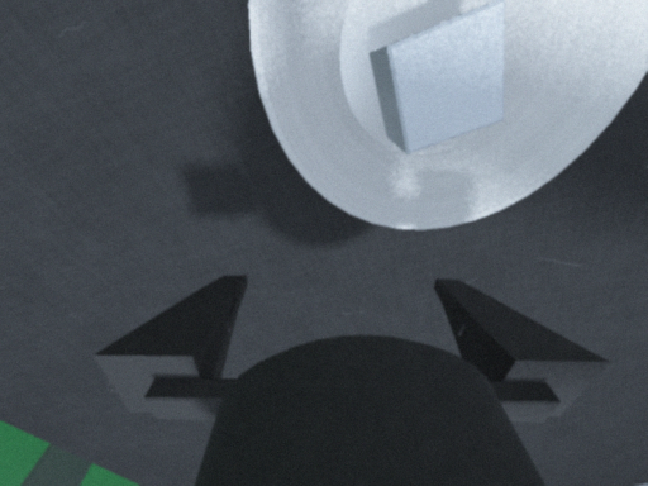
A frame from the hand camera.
Which of point (524, 236) and the plate near (471, 172) is the camera farther from?
1. point (524, 236) 2. the plate near (471, 172)
-> 1
From where the camera is, is point (476, 203) the more distant one compared to the block near (443, 79)?
1. Yes 2. No
-> 1
More than 0.4 metres between the camera and point (448, 327)?
1. Yes 2. No
-> 2
How far away does point (613, 328) sit from the point where this was shot?
1. 0.14 metres 2. 0.22 metres 3. 0.09 metres
-> 2
